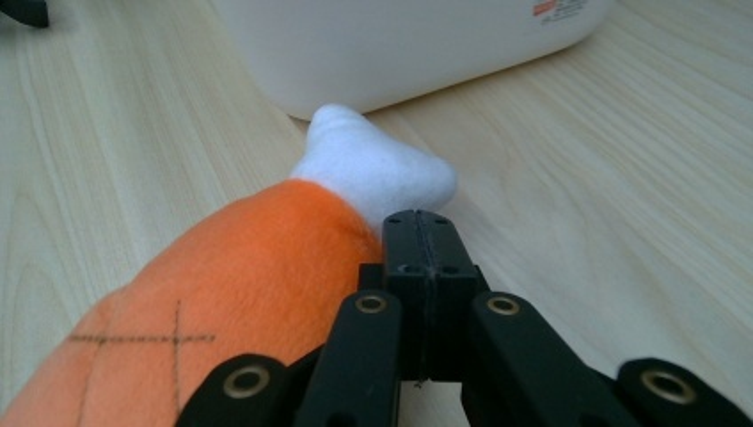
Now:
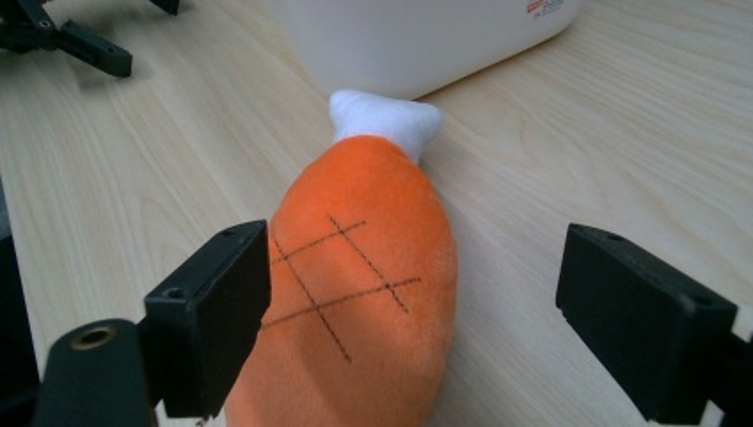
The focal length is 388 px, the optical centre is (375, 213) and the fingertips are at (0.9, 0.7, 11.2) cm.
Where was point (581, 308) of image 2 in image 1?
out of view
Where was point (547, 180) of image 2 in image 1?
[525, 246]
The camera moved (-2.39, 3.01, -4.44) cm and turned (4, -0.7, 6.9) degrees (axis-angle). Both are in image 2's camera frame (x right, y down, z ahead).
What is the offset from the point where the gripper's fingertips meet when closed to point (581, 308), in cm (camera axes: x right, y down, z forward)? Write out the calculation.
In image 1: out of view, so can't triangulate
Depth ≈ 8.7 cm
Right of the camera = (x - centre x) × depth / focal length = (581 - 375) × 8.7 / 388 = 4.6 cm
Down from the camera = (y - centre y) × depth / focal length = (308 - 213) × 8.7 / 388 = 2.1 cm
Offset = (right, down, depth) - fingertips = (4.6, 2.1, 8.7) - (0.9, 0.7, 11.2) = (3.7, 1.4, -2.5) cm
Between the fingers? maybe
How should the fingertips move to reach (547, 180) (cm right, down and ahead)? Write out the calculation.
In image 1: (525, 246)
Lens distortion: small
With the camera's turn undone = (525, 246) rotated by (-4, 0.7, -6.9) degrees = (536, 255)
Parallax in y = 255 - 180 = 75 px
Pixels from centre = 255 - 213 = 42 px
Depth = (focal length × move down - pixels from centre × move ahead) / parallax = (388 × 3.01 - 42 × (-4.44)) / 75 = (1167.88 - (-186.48)) / 75 = 1354.36 / 75 = 18.1 cm
Right of the camera = (x - centre x) × depth / focal length = (547 - 375) × 18.1 / 388 = 8.0 cm
Down from the camera = (y - centre y) × depth / focal length = (180 - 213) × 18.1 / 388 = -1.5 cm
Offset = (right, down, depth) - fingertips = (8.0, -1.5, 18.1) - (0.9, 0.7, 11.2) = (7.1, -2.2, 6.9) cm
Between the fingers? no
